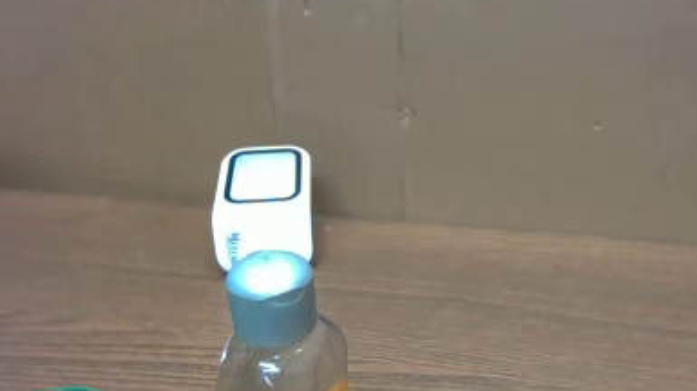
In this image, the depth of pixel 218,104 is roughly 27.4 in.
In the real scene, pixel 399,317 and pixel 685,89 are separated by 13.1 in, point to point.
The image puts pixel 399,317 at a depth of 18.6 in.
